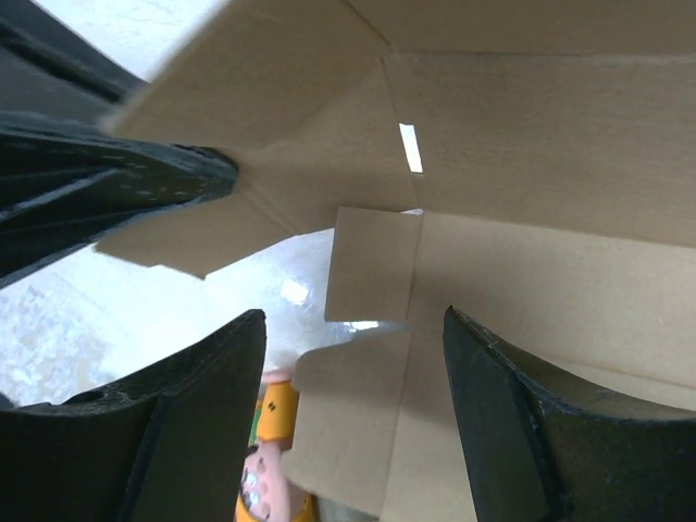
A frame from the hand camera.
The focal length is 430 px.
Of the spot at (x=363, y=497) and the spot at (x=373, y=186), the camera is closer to the spot at (x=373, y=186).
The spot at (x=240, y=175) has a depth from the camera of 133 millimetres.
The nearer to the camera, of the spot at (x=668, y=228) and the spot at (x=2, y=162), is the spot at (x=2, y=162).
